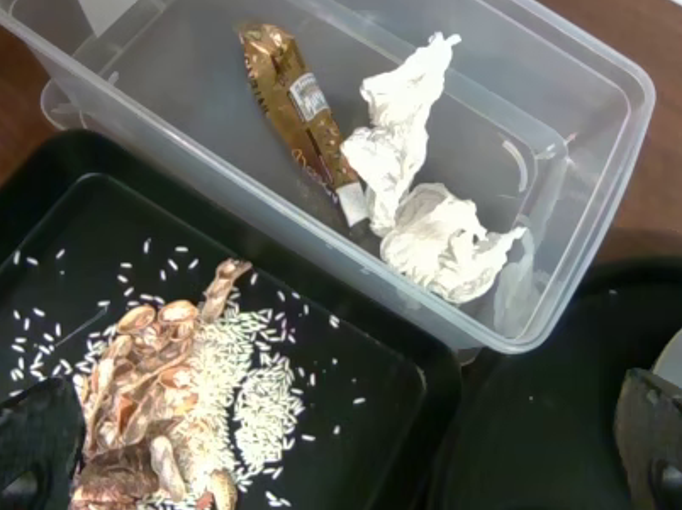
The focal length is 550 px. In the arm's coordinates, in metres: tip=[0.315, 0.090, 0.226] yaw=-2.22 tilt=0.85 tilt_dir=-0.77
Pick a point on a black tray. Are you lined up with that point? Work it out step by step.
Black tray: pixel (87, 200)
Spot straight below the gripper: (291, 422)
Offset right in the image ≈ -0.132 m
Offset up in the image ≈ 0.124 m
Image right, in the arm's axes = (cos(yaw), sin(yaw)) = (cos(-2.22), sin(-2.22)) = (-0.605, -0.797)
Image up, in the arm's axes = (-sin(yaw), cos(yaw)) = (0.797, -0.605)
Move = offset right × image right + offset up × image up = -0.132 × (-0.605, -0.797) + 0.124 × (0.797, -0.605) = (0.179, 0.030) m
Goal = tip + move = (0.315, 0.090) + (0.179, 0.030) = (0.494, 0.120) m
Length of the move = √(0.179² + 0.030²) = 0.181 m
Lined up (within 0.02 m)? 0.181 ≥ 0.02, so no
